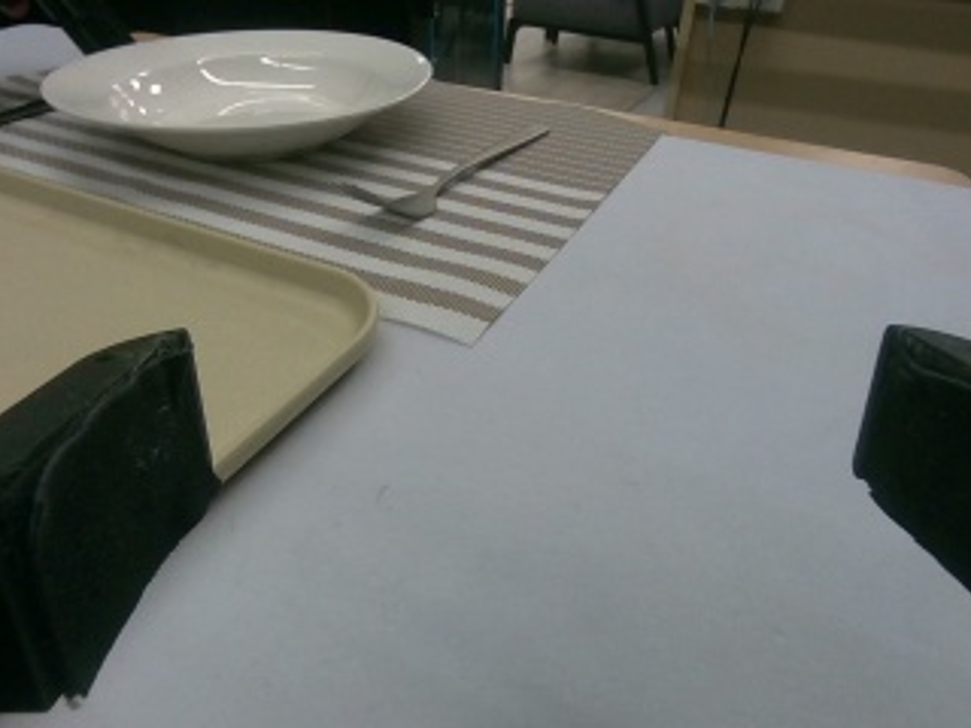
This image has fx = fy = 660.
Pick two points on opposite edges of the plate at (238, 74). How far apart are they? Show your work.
Real size: about 18.7 cm
Edge pixels: (50, 105), (426, 83)
Size in the image = sqrt((426 - 50)^2 + (105 - 83)^2) = 377 px
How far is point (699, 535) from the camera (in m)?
0.170
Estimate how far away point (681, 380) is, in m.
0.220
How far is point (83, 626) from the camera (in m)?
0.061
